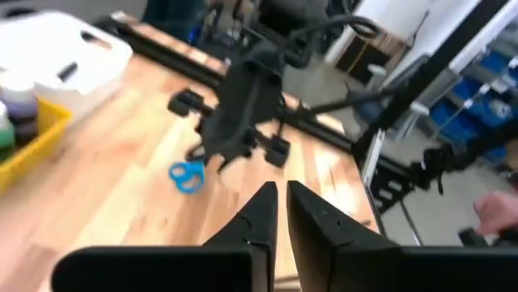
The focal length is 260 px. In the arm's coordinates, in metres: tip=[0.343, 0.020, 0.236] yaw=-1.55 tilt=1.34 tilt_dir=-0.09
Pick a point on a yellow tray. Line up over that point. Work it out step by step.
Yellow tray: pixel (54, 117)
Going straight down, the gripper lands: below the image
Offset right in the image ≈ -0.216 m
Offset up in the image ≈ 0.214 m
Image right, in the arm's axes = (cos(yaw), sin(yaw)) = (cos(-1.55), sin(-1.55)) = (0.021, -1.000)
Image up, in the arm's axes = (-sin(yaw), cos(yaw)) = (1.000, 0.021)
Move = offset right * image right + offset up * image up = -0.216 * (0.021, -1.000) + 0.214 * (1.000, 0.021) = (0.209, 0.220) m
Target = tip + move = (0.343, 0.020) + (0.209, 0.220) = (0.552, 0.240) m
Length of the move = sqrt(0.209^2 + 0.220^2) = 0.303 m
Lined up already (within 0.02 m)? 0.303 >= 0.02, so no
